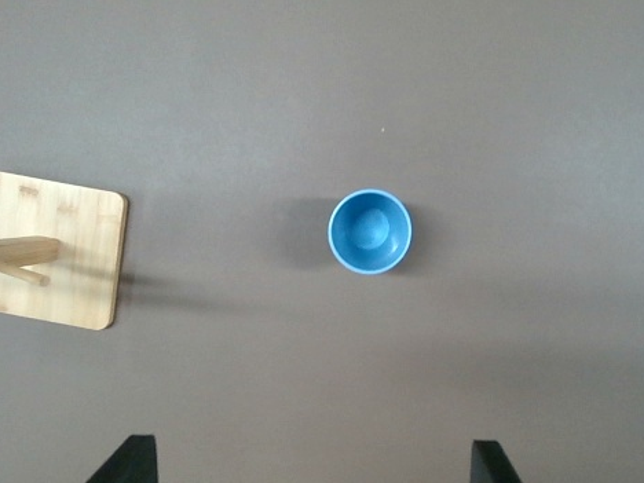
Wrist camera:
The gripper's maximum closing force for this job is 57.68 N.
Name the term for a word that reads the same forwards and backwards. Such a word is called a palindrome.
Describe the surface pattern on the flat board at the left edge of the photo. It has a pale wood grain with a few darker brown marks.
depth of pixel (x=313, y=398)
(Unit: inches) Roughly is fine. Write numbers in words. twenty-four inches
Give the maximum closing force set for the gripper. The maximum closing force is 57.68 N.
Under 41 inches from the camera, the cup seen at (x=369, y=234)? Reply YES or NO. YES
What's the camera depth reading for pixel (x=497, y=408)? (Unit: inches) Roughly is fine. Write numbers in words. twenty-four inches
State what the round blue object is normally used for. It is normally used to hold drinks or other contents.
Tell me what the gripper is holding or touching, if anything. Nothing
Tell me the distance from the viewpoint to pixel (x=57, y=125). (Unit: inches) Roughly is fine. Write numbers in words. twenty-four inches
